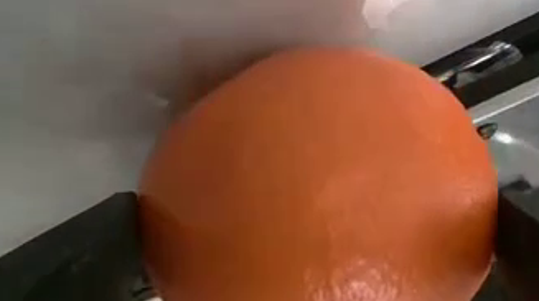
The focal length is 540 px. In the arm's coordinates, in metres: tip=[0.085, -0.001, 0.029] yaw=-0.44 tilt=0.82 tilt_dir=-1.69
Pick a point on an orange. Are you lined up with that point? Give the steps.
Orange: pixel (320, 214)
Where the gripper would land, going straight down: (253, 53)
Offset right in the picture: about -0.003 m
Offset up in the picture: about 0.021 m (measured parallel to the ground, though from here the point appears below the landing spot)
Picture right, in the arm's axes = (cos(yaw), sin(yaw)) = (cos(-0.44), sin(-0.44)) = (0.905, -0.426)
Picture up, in the arm's axes = (-sin(yaw), cos(yaw)) = (0.426, 0.905)
Move = offset right * picture right + offset up * picture up = -0.003 * (0.905, -0.426) + 0.021 * (0.426, 0.905) = (0.006, 0.020) m
New position = tip + move = (0.085, -0.001) + (0.006, 0.020) = (0.091, 0.019) m
Distance to move = sqrt(0.006^2 + 0.020^2) = 0.021 m
Lined up (within 0.02 m)? 0.021 >= 0.02, so no
